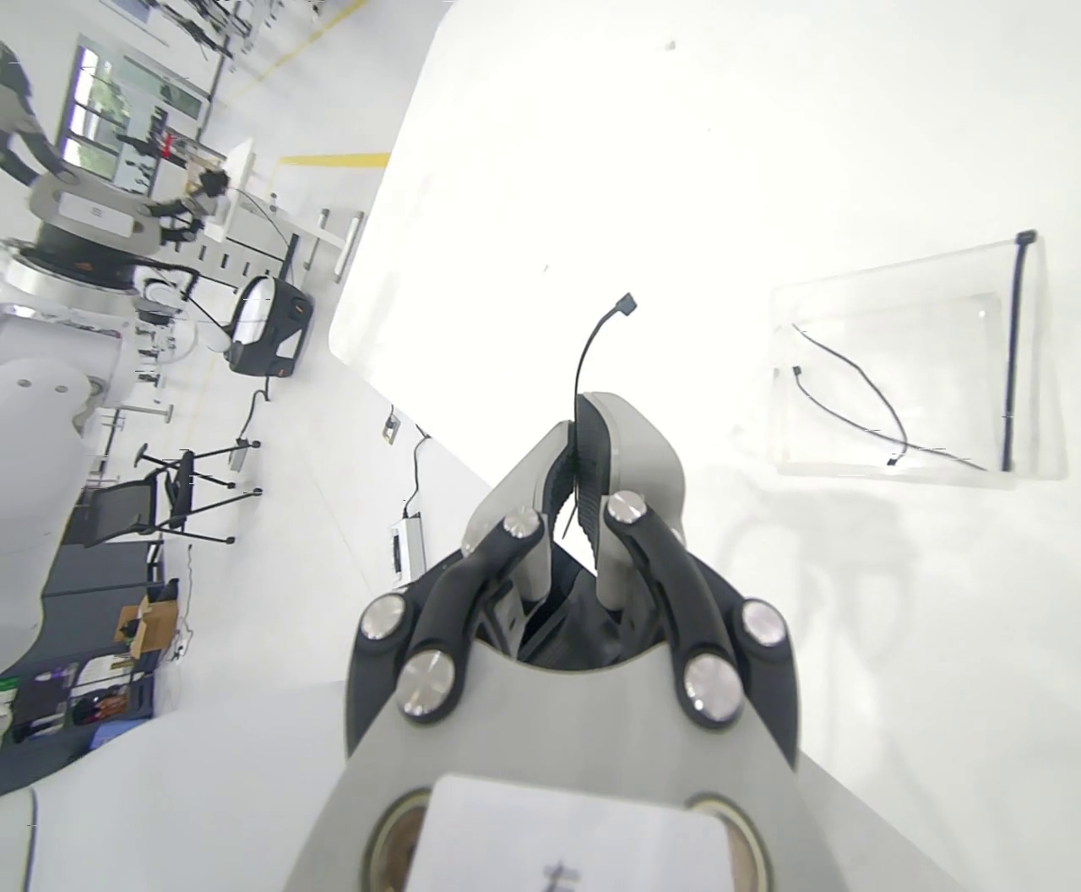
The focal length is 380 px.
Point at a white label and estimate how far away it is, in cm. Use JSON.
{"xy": [490, 834], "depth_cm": 4.3}
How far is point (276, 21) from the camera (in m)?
4.112
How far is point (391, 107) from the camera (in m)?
2.417
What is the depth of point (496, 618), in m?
0.075
